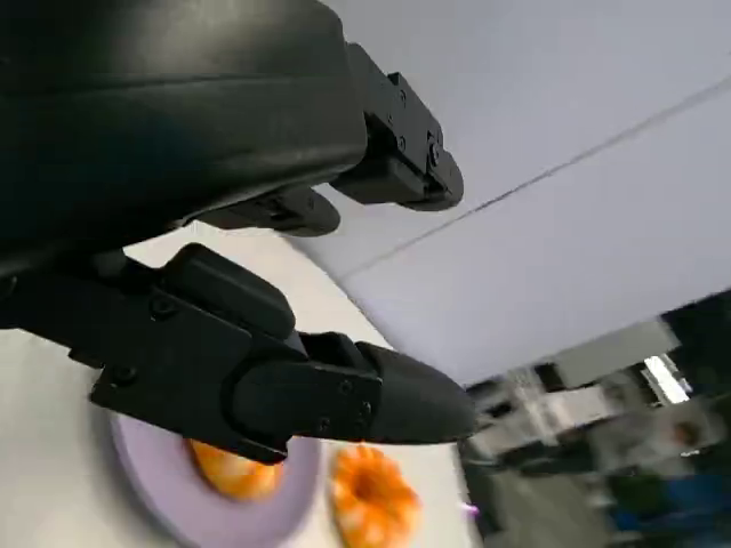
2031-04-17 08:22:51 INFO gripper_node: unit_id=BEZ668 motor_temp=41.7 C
> Give me the depth of the spot at pixel (676, 119). (in mm)
about 538 mm
> closest to cam between the spot at pixel (591, 200) and the plate at pixel (173, 502)?
the plate at pixel (173, 502)
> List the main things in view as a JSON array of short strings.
["black robotic hand", "purple plate", "orange ring-shaped item", "orange and white item on the plate", "white table", "white wall or panel", "blurry background clutter"]
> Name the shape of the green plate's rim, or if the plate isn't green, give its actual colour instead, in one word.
Purple
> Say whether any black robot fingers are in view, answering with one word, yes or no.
Yes
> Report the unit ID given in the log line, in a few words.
The unit ID is BEZ668.
